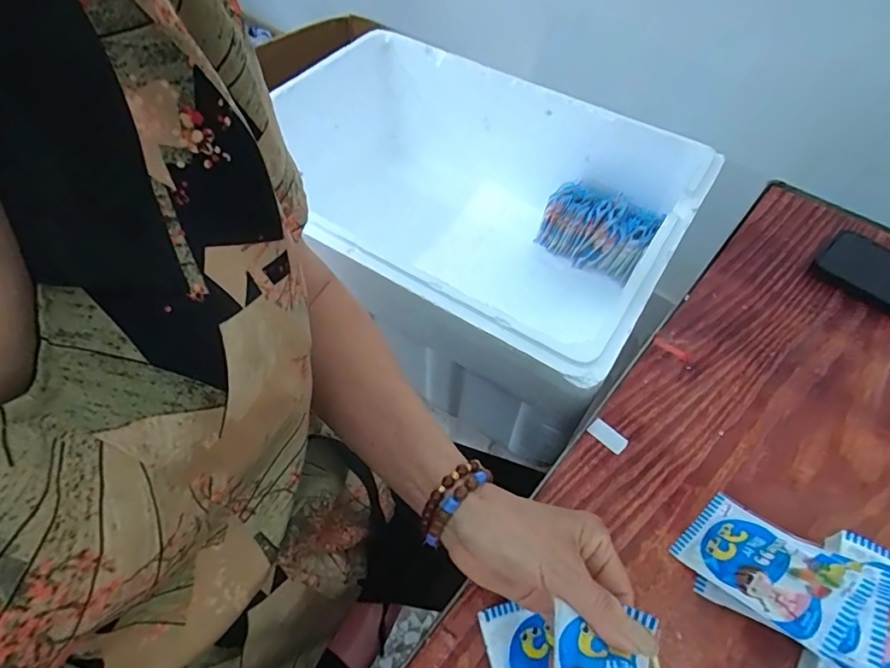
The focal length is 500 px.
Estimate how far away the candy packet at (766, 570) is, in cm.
35.3
